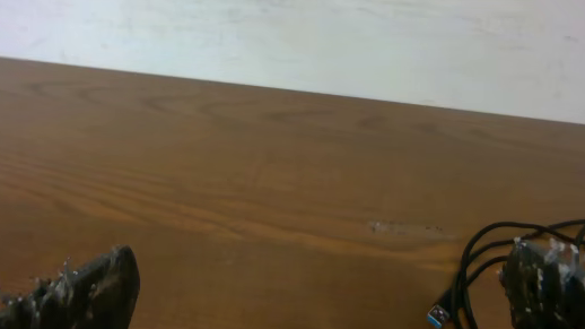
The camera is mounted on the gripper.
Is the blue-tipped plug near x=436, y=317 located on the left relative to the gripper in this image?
Nope.
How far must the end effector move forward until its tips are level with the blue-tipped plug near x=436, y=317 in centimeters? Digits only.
12.5
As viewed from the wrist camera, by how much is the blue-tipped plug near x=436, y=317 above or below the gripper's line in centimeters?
15.8 down
